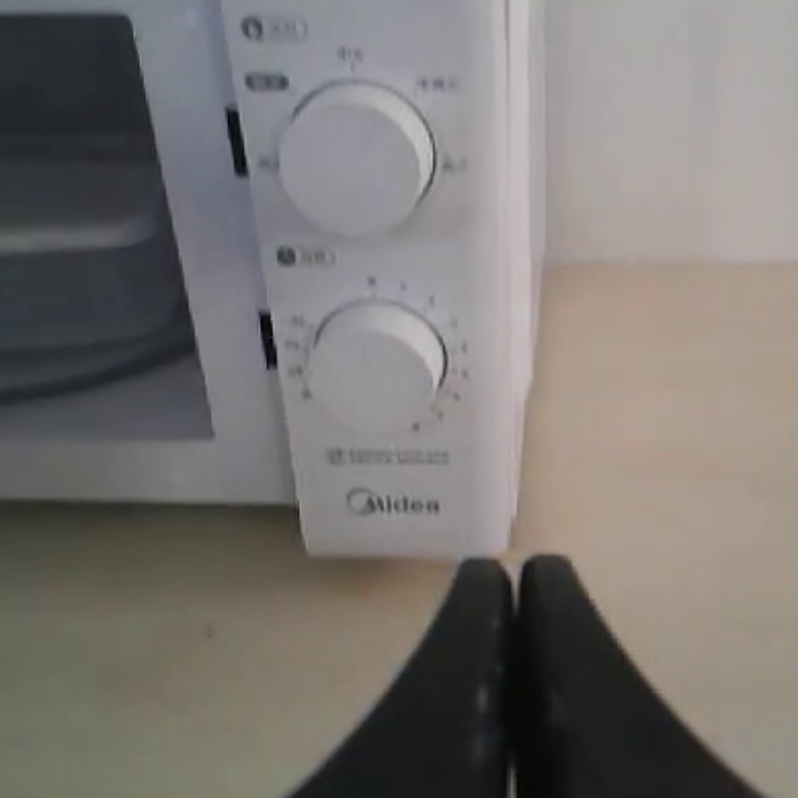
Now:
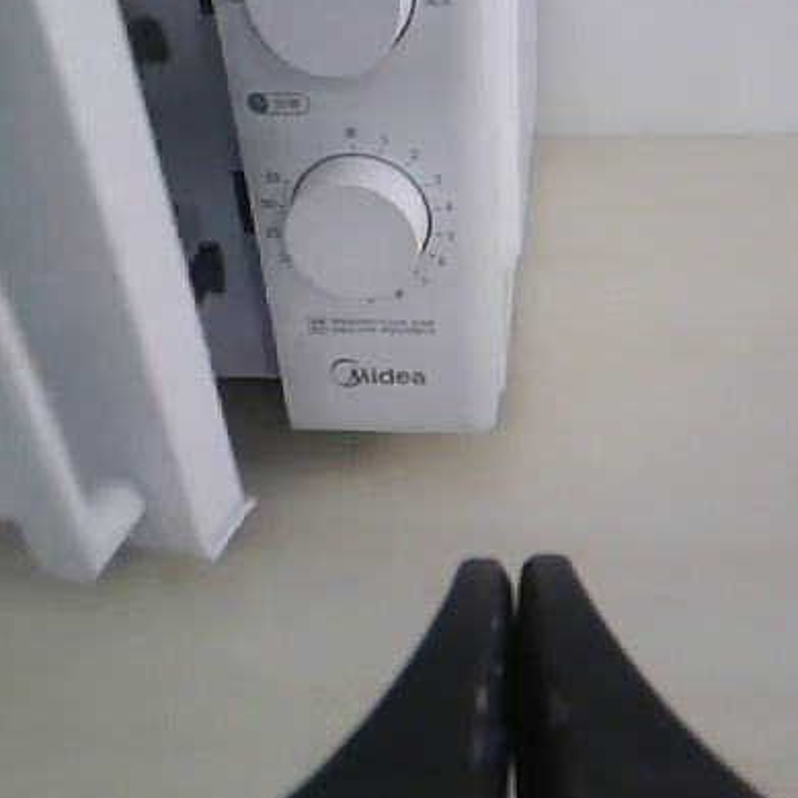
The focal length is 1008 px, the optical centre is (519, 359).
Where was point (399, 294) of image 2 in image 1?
[415, 428]
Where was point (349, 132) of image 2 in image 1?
[371, 281]
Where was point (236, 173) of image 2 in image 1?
[263, 315]
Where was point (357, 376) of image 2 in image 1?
[373, 504]
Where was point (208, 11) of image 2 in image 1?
[242, 173]
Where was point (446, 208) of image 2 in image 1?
[461, 349]
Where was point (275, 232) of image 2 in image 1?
[298, 371]
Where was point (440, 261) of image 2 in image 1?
[455, 397]
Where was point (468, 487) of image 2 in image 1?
hidden
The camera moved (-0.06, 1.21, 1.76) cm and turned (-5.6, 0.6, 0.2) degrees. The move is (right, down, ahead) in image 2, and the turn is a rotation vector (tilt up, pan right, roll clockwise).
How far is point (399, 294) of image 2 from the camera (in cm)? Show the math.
In image 1: (415, 428)
Lens distortion: small
With the camera's turn undone = (415, 428) rotated by (5.6, -0.6, -0.2) degrees = (405, 330)
Disparity in y = 330 − 294 = 36 px
Pixels from centre = 330 − 359 = -29 px
Depth = (focal length × move down − pixels from centre × move ahead) / disparity = (1008 × 1.21 − (-29) × 1.76) / 36 = (1219.68 − (-51.04)) / 36 = 1270.72 / 36 = 35.3 cm
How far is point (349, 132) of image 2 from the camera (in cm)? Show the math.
In image 1: (371, 281)
Lens distortion: small
With the camera's turn undone = (371, 281) rotated by (5.6, -0.6, -0.2) degrees = (358, 181)
Disparity in y = 181 − 132 = 49 px
Pixels from centre = 181 − 359 = -178 px
Depth = (focal length × move down − pixels from centre × move ahead) / disparity = (1008 × 1.21 − (-178) × 1.76) / 49 = (1219.68 − (-313.28)) / 49 = 1532.96 / 49 = 31.3 cm
